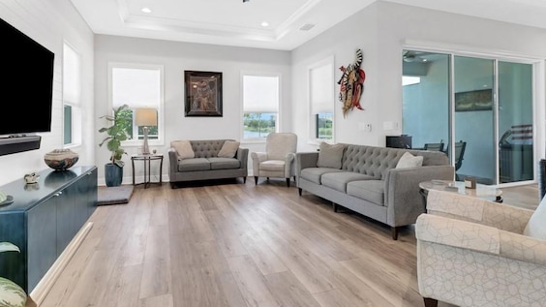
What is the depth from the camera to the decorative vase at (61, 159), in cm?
295.5
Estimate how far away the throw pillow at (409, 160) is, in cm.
318.2
